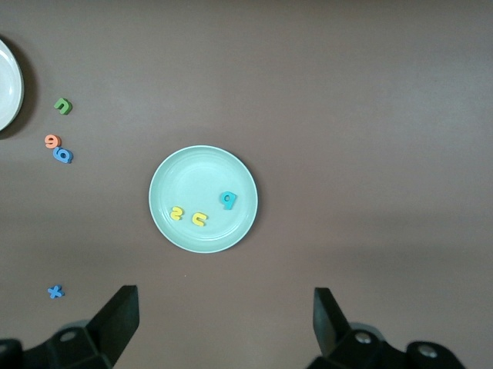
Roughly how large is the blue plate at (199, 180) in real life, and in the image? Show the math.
Actual size ≈ 19.9 cm
Opposite edges: (149, 199), (257, 199)
Apparent size = 257 - 149 = 108 px
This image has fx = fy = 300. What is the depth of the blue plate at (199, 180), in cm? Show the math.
Distance = focal length × actual size / apparent size = 300 × 19.9 / 108 = 55.3 cm
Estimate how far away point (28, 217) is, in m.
0.59
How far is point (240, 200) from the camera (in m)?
0.55
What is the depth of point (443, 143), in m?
0.53
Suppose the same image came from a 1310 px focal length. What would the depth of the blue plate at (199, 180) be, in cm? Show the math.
Distance = focal length × actual size / apparent size = 1310 × 19.9 / 108 = 241.4 cm
